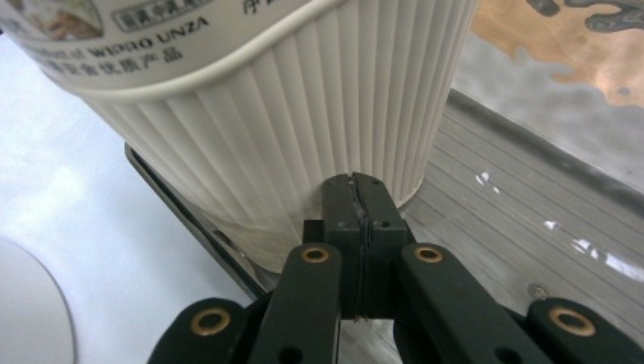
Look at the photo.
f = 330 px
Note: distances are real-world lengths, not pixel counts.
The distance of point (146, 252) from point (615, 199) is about 22.7 centimeters.
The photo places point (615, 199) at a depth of 15.3 centimeters.
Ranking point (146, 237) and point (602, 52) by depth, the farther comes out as point (146, 237).
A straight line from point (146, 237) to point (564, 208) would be 20.4 centimeters long.
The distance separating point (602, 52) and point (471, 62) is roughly 5.6 centimeters.
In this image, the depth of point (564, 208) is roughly 15.4 centimeters.
